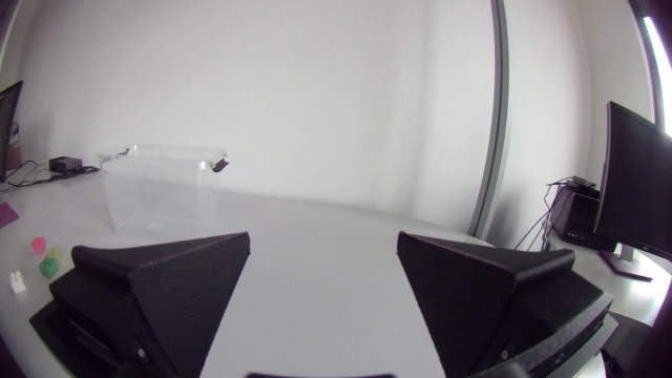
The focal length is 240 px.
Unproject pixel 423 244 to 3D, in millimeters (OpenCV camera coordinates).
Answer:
(39, 27, 87)

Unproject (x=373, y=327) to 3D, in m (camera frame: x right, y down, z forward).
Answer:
(0.065, 0.209, 0.281)

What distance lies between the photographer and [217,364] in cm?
18.1

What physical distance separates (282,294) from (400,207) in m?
0.628

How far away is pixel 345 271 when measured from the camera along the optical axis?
41.9cm

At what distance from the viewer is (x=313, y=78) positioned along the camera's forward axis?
738mm

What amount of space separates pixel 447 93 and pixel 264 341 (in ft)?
2.977

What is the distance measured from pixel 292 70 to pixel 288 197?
0.433 meters

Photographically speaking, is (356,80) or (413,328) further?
(356,80)

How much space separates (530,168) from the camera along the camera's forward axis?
0.863 metres

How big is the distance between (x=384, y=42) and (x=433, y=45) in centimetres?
19.3

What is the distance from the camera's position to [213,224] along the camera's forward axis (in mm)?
509

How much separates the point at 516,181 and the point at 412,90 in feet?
2.254

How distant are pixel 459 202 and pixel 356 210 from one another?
0.456 m

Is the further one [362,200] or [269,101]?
[362,200]

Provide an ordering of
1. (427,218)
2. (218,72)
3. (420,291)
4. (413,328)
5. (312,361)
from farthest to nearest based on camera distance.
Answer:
(427,218)
(218,72)
(413,328)
(312,361)
(420,291)

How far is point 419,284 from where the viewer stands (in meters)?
0.088

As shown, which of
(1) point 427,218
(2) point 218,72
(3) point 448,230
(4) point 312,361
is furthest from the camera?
(1) point 427,218

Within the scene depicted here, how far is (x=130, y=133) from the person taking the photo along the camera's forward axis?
2.390ft

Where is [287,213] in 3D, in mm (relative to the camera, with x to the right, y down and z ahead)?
(-112, 105, 671)

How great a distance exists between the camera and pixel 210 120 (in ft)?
2.449

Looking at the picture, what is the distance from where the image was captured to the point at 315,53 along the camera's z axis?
2.361 ft

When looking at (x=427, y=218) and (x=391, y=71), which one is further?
(x=427, y=218)
